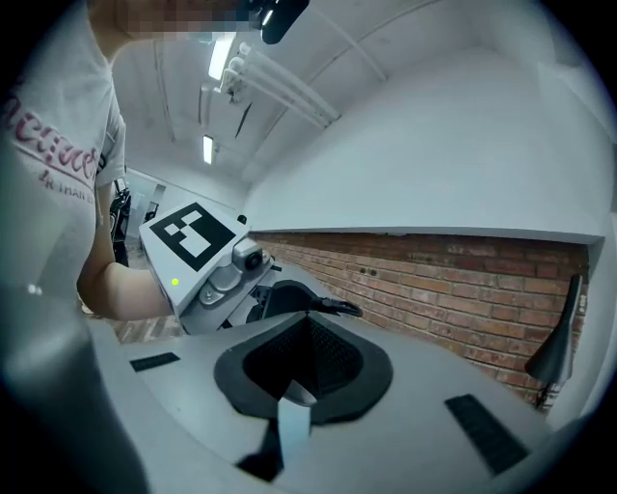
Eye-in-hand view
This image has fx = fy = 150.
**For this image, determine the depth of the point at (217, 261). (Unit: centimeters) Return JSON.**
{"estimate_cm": 10.3}

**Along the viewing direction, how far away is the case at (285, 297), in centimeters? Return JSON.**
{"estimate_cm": 14.6}

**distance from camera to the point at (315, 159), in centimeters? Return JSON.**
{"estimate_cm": 163.5}

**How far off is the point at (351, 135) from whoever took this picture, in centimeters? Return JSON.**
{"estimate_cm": 121.7}

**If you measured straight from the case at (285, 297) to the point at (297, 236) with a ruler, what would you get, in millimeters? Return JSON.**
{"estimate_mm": 1502}

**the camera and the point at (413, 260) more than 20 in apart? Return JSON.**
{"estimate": true}

